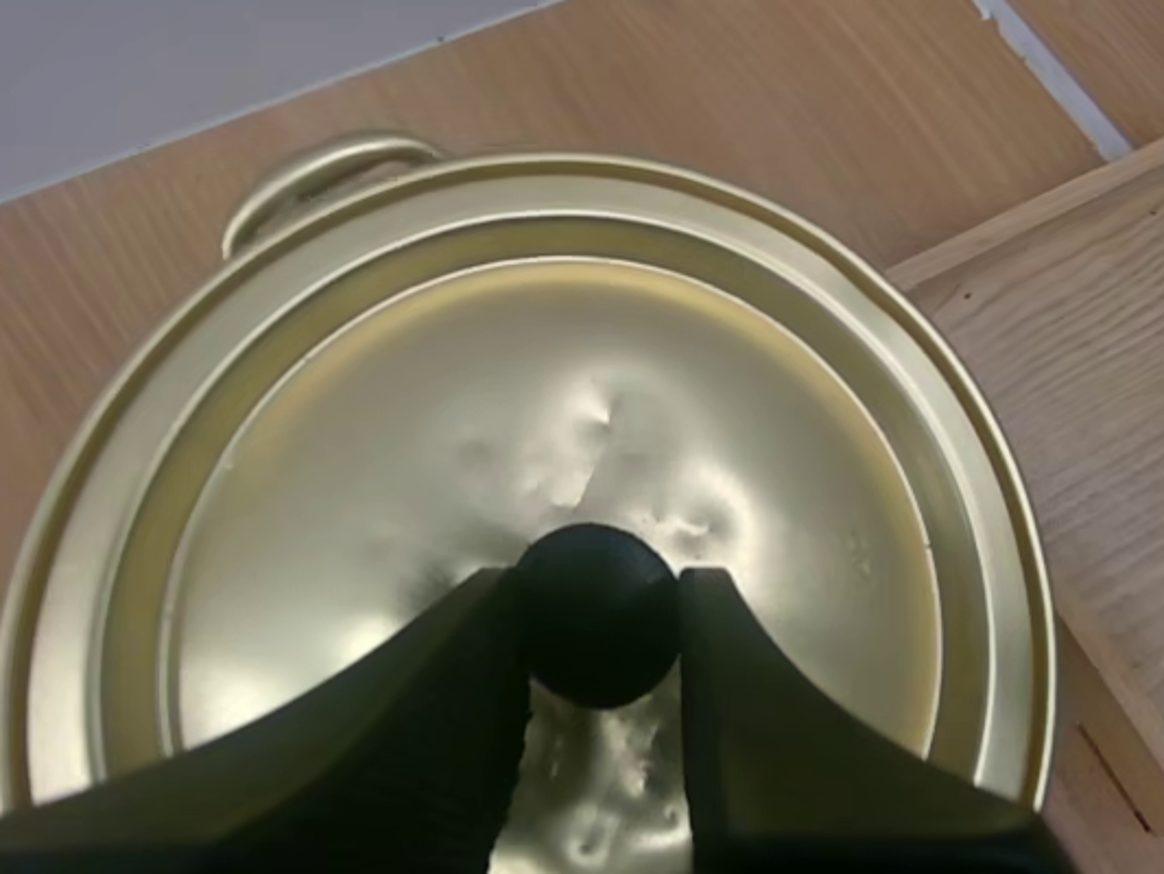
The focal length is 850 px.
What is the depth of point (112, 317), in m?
0.24
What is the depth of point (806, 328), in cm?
15.8
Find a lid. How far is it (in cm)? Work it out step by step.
Pixel: (485, 352)
Opposite edges: (55, 482), (1018, 480)
Span in the image = √((1018 - 55)² + (482 - 480)²) = 963 px
Actual span ≈ 16.4 cm
Distance from the camera = focal length · actual span / span in the image = 850 · 16.4 / 963 = 14.5 cm
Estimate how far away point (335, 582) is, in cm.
13.7
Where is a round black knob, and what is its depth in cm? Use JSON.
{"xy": [597, 593], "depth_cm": 12.2}
